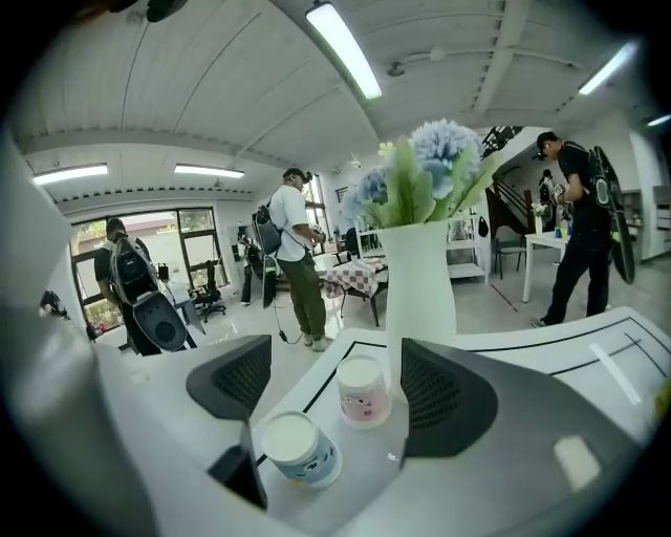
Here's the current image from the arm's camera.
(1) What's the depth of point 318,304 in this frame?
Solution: Roughly 1344 mm from the viewpoint.
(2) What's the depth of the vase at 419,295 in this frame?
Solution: Roughly 147 mm from the viewpoint.
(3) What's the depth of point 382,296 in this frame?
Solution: Roughly 2365 mm from the viewpoint.
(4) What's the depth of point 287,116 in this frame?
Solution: Roughly 1758 mm from the viewpoint.
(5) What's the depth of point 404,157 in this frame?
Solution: Roughly 102 mm from the viewpoint.
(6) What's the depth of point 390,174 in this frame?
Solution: Roughly 115 mm from the viewpoint.
